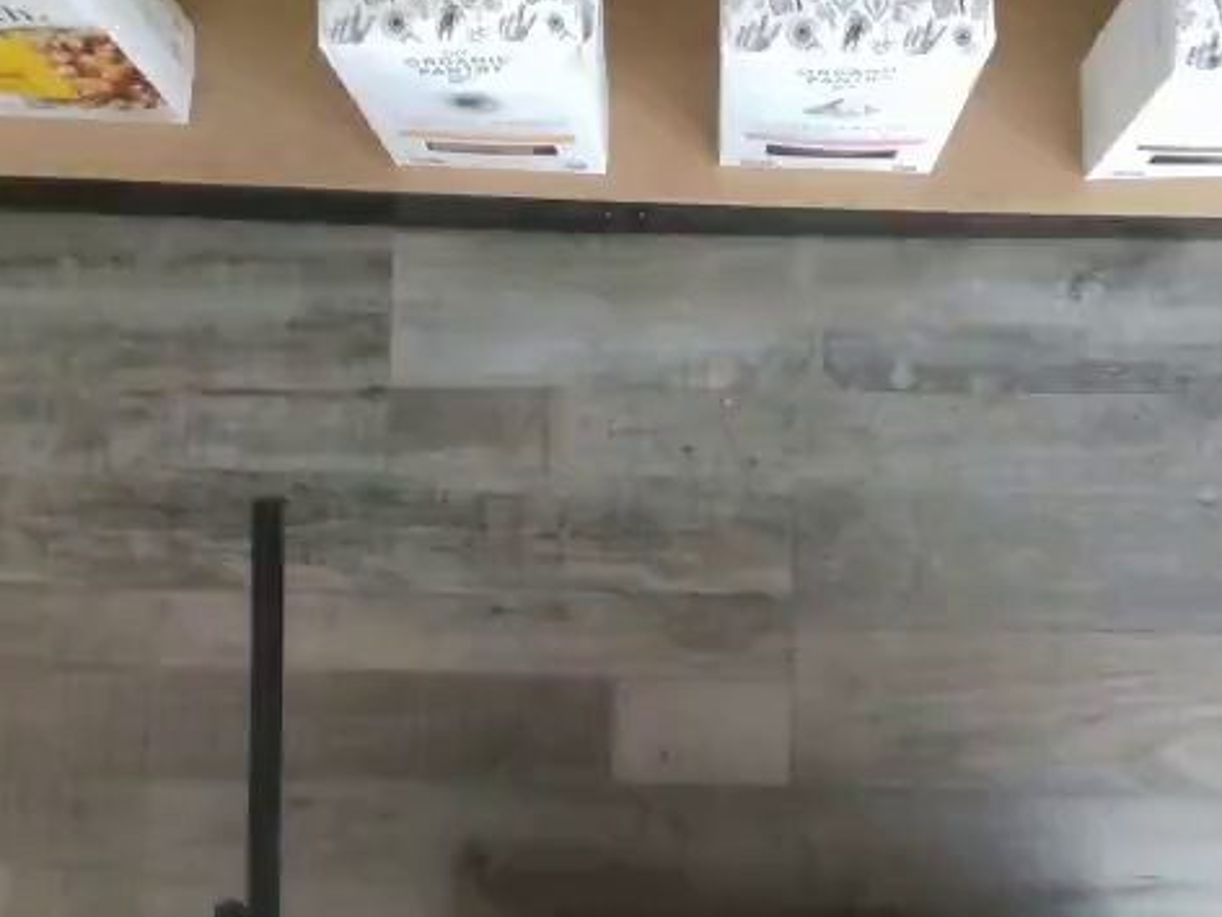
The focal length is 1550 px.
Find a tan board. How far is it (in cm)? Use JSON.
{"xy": [275, 123], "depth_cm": 88.5}
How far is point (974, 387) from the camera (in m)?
0.94
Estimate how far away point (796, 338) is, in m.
0.95
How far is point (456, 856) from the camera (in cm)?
92.7
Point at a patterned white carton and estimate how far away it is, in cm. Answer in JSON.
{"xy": [855, 11], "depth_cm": 69.9}
